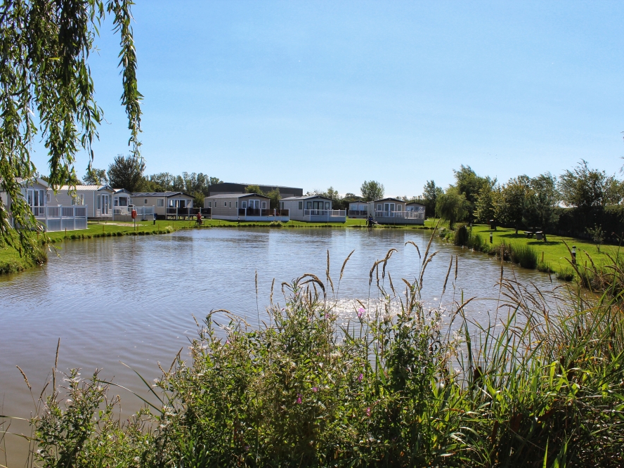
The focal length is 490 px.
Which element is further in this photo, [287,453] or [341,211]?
[341,211]

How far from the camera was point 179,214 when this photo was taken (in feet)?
170

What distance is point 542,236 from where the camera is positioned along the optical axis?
84.6 ft

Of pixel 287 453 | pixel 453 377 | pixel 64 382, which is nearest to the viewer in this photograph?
pixel 287 453

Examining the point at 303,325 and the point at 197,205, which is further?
the point at 197,205

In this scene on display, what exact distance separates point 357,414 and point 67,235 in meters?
26.1

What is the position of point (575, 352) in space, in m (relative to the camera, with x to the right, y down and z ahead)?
(1.50, 0.67, 2.78)

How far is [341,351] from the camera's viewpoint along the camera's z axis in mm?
2843

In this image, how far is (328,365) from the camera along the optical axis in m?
2.54

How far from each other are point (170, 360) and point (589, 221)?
27.8 m

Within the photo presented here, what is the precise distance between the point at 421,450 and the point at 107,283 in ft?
40.0

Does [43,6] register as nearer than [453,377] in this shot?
No

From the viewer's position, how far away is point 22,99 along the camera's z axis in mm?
3654

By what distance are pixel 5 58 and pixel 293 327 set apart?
292 centimetres

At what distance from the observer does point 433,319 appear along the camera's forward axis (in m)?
2.67

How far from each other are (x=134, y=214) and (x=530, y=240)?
27.1 metres

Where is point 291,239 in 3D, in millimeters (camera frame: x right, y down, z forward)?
(-1284, 329, 30448)

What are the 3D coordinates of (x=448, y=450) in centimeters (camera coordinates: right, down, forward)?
(67, 106, 240)

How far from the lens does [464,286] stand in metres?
13.5

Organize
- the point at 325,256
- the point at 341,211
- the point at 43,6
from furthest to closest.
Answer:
1. the point at 341,211
2. the point at 325,256
3. the point at 43,6

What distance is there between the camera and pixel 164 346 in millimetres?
7411

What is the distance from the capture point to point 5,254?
15.4 metres

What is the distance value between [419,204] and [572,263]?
5553 centimetres
